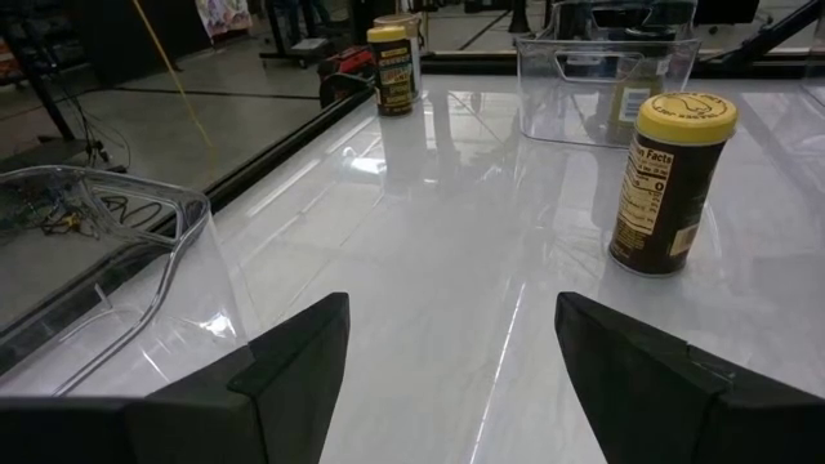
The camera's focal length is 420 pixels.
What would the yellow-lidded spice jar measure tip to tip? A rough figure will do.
11 cm
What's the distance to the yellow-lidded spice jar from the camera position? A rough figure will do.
24 cm
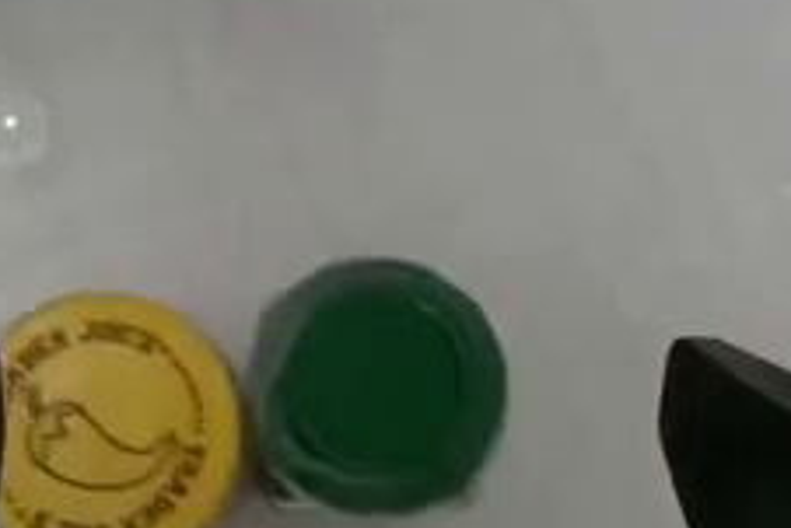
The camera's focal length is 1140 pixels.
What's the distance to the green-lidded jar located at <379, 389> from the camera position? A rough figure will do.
20 cm
